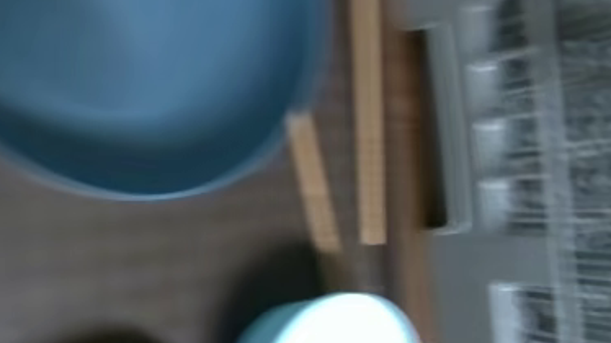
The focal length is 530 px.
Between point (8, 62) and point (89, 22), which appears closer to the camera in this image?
point (8, 62)

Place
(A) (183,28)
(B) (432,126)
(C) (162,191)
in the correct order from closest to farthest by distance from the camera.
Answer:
(C) (162,191), (A) (183,28), (B) (432,126)

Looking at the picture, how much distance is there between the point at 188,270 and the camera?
0.904ft

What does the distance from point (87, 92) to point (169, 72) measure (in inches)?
1.79

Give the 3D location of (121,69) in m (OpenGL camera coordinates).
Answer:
(-0.092, 0.051, -0.259)

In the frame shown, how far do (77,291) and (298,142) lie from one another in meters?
0.155

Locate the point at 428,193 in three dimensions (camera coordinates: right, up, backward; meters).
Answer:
(0.091, -0.017, -0.405)

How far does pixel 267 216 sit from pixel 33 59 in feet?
0.490

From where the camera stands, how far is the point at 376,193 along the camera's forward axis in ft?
1.203

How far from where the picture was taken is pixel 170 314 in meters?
0.267

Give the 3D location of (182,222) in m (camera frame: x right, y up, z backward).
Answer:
(-0.065, -0.027, -0.276)

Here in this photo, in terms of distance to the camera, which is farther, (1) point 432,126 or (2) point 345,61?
(1) point 432,126

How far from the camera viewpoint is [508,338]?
366 millimetres

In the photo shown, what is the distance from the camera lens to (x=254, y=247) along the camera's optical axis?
304 mm

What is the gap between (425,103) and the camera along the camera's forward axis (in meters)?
0.406

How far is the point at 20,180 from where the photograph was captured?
226 millimetres

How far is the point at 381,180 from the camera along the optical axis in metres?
0.371

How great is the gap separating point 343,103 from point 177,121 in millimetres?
128

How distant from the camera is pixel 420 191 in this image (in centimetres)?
40.0

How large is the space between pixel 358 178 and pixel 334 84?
6.5 centimetres

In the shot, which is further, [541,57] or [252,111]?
[541,57]

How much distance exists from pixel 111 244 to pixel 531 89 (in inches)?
10.63

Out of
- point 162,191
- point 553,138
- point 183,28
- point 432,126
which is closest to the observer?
point 162,191
